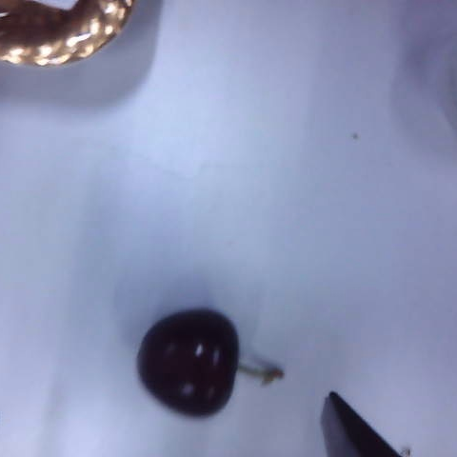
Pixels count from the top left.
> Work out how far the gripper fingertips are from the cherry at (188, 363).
20 mm
